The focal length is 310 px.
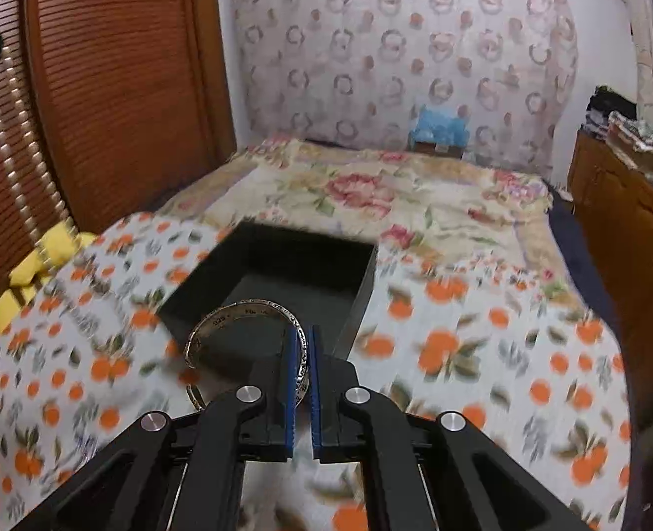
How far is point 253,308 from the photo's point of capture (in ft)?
0.476

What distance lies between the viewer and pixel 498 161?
5.520ft

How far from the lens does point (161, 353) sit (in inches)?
9.02

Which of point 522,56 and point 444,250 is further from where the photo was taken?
point 522,56

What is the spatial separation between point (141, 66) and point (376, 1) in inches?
57.30

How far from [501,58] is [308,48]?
4.106ft

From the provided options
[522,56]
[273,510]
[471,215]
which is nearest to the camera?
[273,510]

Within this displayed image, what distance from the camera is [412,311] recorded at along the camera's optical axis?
25.9 centimetres

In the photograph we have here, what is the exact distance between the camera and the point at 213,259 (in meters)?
0.244

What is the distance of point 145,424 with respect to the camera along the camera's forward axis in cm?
6.0

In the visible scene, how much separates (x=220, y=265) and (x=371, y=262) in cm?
12.9

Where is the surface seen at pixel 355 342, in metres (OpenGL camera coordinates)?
(0.023, -0.061, -0.239)

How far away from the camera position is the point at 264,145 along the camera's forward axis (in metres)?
1.337

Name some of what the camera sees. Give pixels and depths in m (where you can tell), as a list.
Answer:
- silver cuff bangle (237,317)
- open black box (354,292)
- orange-print cloth (477,346): 0.227 m

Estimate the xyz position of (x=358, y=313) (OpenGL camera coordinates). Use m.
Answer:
(0.024, -0.035, -0.225)

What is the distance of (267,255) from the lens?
28.8cm

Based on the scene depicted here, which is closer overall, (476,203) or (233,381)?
(233,381)

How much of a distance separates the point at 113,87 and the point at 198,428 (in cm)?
108.6
